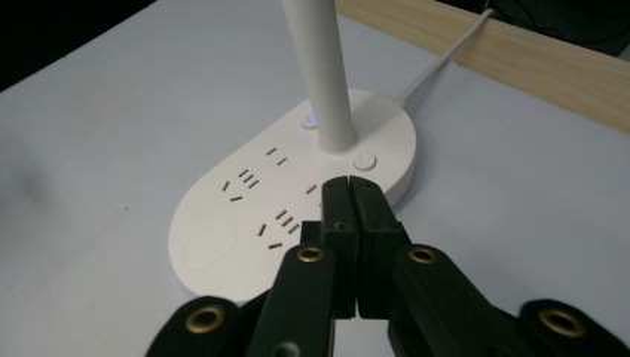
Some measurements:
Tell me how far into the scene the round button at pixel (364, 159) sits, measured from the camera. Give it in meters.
0.199 metres
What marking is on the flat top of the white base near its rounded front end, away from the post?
A faint circle outline
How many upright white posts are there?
One
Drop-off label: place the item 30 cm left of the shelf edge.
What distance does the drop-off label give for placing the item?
The label says 30 cm.
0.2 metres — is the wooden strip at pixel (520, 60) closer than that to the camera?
nope
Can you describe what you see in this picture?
My closed black gripper is in front of a white, rounded power-outlet base with an upright post, standing on a pale grey surface.
